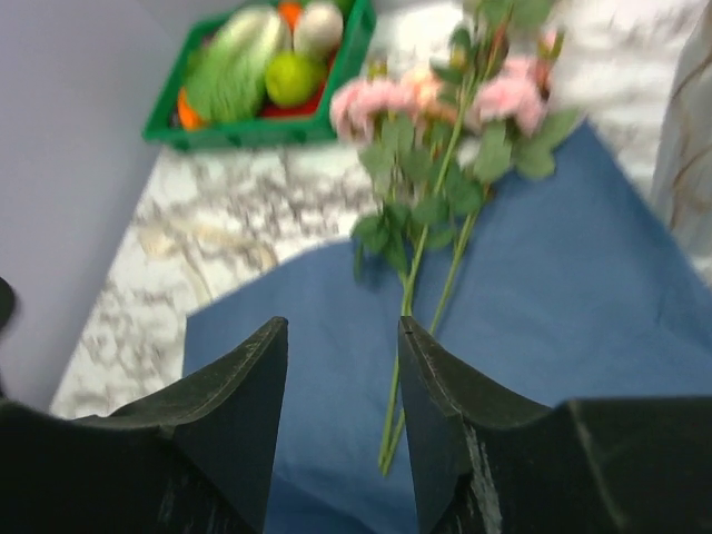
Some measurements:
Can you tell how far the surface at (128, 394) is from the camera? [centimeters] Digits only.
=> 60.0
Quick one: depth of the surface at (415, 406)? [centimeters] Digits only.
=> 10.1
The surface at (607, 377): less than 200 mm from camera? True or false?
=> False
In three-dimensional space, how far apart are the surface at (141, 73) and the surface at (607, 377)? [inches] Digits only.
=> 33.6
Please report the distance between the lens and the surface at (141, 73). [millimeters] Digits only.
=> 778
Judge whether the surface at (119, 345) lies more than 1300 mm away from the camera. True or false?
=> False
